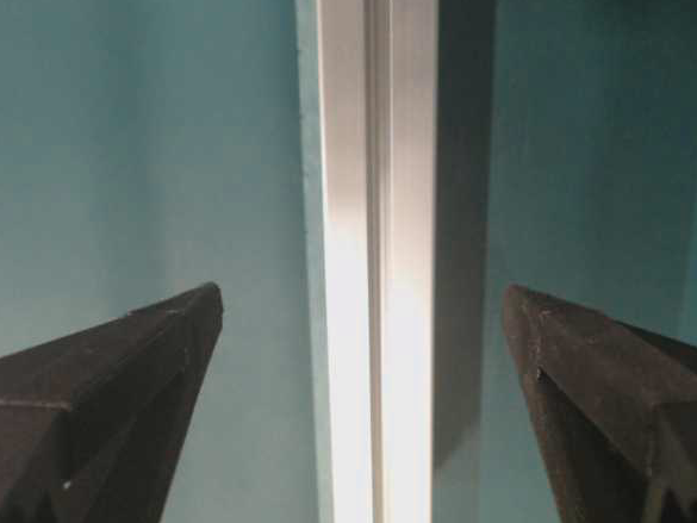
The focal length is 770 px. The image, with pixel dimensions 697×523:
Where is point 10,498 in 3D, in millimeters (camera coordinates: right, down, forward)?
(-31, 22, 71)

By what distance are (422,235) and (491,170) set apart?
57 mm

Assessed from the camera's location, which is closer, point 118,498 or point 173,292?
point 118,498

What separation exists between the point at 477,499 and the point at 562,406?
16.7cm

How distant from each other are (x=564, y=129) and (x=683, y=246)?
55mm

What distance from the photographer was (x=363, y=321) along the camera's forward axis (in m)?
0.204

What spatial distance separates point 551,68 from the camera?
23.0 cm

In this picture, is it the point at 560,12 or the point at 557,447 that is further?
the point at 560,12

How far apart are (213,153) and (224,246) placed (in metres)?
0.031

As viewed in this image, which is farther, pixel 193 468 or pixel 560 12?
pixel 193 468

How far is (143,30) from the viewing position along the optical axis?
0.230 meters

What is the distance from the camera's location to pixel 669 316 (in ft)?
0.832

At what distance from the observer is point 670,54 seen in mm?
228

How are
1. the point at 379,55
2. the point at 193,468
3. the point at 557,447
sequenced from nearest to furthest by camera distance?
the point at 557,447 → the point at 379,55 → the point at 193,468

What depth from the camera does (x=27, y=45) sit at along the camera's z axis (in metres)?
0.230

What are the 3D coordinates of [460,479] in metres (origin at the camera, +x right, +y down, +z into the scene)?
(0.041, 0.080, 0.281)

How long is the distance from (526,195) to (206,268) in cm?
10.6

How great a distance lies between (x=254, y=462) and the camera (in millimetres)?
282

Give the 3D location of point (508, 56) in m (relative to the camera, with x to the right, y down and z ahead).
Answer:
(0.047, -0.061, 0.229)

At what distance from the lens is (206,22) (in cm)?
22.9

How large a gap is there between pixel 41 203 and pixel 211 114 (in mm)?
62

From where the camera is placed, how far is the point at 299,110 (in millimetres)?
237

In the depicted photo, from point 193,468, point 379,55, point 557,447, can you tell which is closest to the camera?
point 557,447
